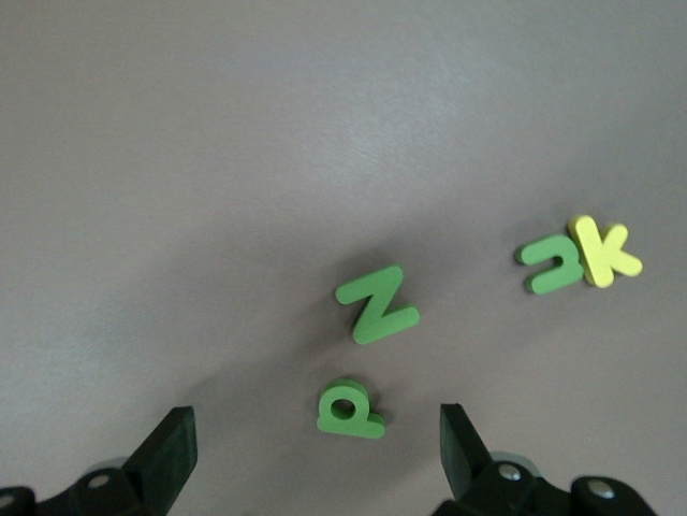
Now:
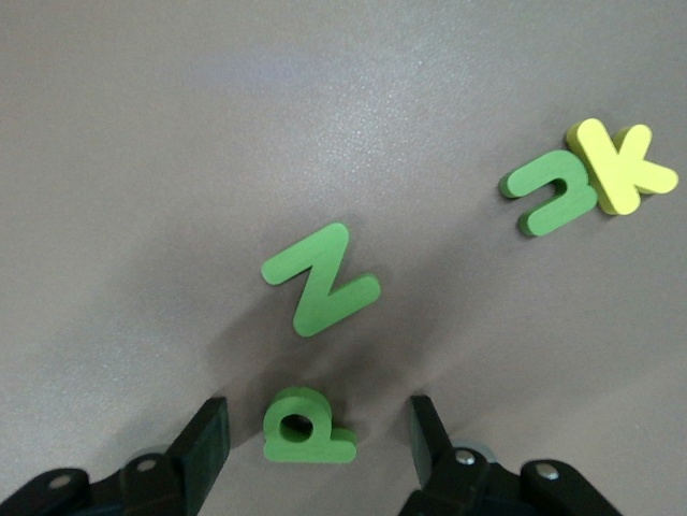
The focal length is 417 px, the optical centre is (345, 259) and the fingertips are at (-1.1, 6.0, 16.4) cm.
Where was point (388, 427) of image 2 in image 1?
[409, 416]
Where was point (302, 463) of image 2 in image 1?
[343, 435]
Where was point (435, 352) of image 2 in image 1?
[452, 367]
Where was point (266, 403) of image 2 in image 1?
[322, 388]
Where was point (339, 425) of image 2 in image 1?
[373, 410]
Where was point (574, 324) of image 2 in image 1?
[555, 359]
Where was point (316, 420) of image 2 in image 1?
[358, 405]
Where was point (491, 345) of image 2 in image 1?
[493, 367]
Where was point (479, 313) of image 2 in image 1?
[488, 343]
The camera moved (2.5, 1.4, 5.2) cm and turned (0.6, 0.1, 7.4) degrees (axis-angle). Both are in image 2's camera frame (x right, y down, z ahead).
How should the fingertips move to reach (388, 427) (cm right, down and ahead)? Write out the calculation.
In image 1: (409, 416)
Lens distortion: small
Without the rotation = (409, 416) rotated by (-0.6, -0.1, -7.4) degrees = (429, 411)
Shift in x = 429 - 388 = 41 px
Pixels from centre = 429 - 345 = 84 px
Depth = (focal length · move right - pixels from centre · move ahead) / shift = (417 · 2.5 - 84 · 5.2) / 41 = (1042.5 - 436.8) / 41 = 605.7 / 41 = 14.8 cm
Right of the camera = (x - centre x) · depth / focal length = (388 - 345) · 14.8 / 417 = 1.5 cm
Down from the camera = (y - centre y) · depth / focal length = (427 - 259) · 14.8 / 417 = 6.0 cm
Offset = (right, down, depth) - fingertips = (1.5, 6.0, 14.8) - (-1.1, 6.0, 16.4) = (2.6, 0.0, -1.6) cm
If I closed now, would that point be between the fingertips? maybe
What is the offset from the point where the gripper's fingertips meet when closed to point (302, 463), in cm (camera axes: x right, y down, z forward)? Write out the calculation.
In image 1: (343, 435)
Lens distortion: small
Without the rotation = (343, 435) rotated by (-0.6, -0.1, -7.4) degrees = (365, 439)
Shift in x = 365 - 302 = 63 px
Pixels from centre = 365 - 345 = 20 px
Depth = (focal length · move right - pixels from centre · move ahead) / shift = (417 · 2.5 - 20 · 5.2) / 63 = (1042.5 - 104) / 63 = 938.5 / 63 = 14.9 cm
Right of the camera = (x - centre x) · depth / focal length = (302 - 345) · 14.9 / 417 = -1.5 cm
Down from the camera = (y - centre y) · depth / focal length = (463 - 259) · 14.9 / 417 = 7.3 cm
Offset = (right, down, depth) - fingertips = (-1.5, 7.3, 14.9) - (-1.1, 6.0, 16.4) = (-0.4, 1.3, -1.5) cm
If I closed now, would that point be between the fingertips? maybe
